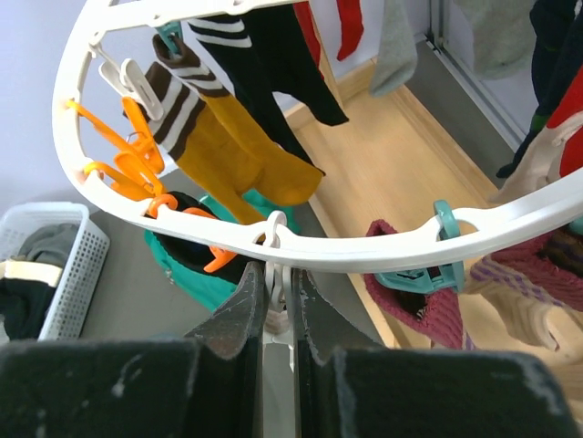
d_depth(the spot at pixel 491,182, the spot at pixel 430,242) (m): 0.362
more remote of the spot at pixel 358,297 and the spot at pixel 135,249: spot at pixel 135,249
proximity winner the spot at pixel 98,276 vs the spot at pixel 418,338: spot at pixel 418,338
